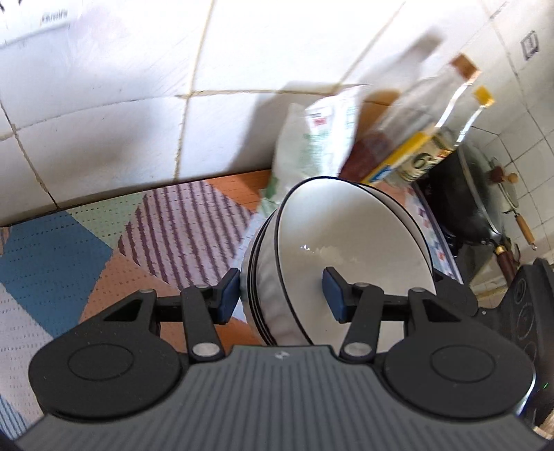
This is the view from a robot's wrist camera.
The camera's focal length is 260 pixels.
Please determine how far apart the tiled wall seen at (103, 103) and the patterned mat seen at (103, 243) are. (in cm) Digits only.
13.7
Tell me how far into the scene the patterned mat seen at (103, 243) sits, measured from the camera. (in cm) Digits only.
21.5
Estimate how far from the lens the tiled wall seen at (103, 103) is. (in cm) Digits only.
14.3
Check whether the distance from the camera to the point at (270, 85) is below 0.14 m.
No
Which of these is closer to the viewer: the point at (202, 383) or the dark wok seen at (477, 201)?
point at (202, 383)
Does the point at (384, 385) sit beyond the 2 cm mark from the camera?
Yes
